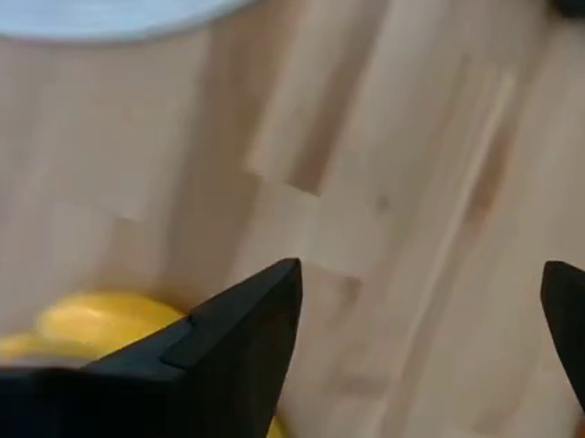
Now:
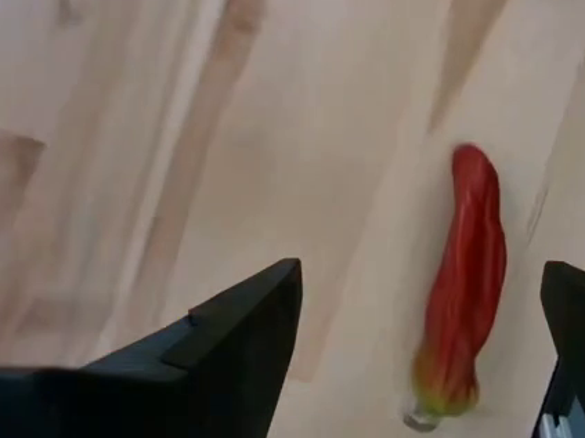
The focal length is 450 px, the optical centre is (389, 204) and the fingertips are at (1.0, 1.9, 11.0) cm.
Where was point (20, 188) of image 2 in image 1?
[348, 308]
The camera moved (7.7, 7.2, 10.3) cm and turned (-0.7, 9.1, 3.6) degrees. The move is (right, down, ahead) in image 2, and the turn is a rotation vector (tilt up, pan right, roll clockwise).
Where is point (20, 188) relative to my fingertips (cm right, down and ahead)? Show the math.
Same point in image 1: (348, 308)
Lens distortion: small
Corrected for the turn = (348, 308) rotated by (0.7, -9.1, -3.6) degrees = (281, 310)
Parallax in x = 281 - 20 = 261 px
Pixels from centre = 281 - 389 = -108 px
Depth = (focal length * move right - pixels from centre * move ahead) / parallax = (450 * 7.7 - (-108) * 10.3) / 261 = (3465 - (-1112.4)) / 261 = 4577.4 / 261 = 17.5 cm
Right of the camera ≈ -14.6 cm
Down from the camera ≈ -0.6 cm
Offset = (right, down, depth) - fingertips = (-14.6, -0.6, 17.5) - (1.0, 1.9, 11.0) = (-15.6, -2.5, 6.5) cm
Between the fingers? no
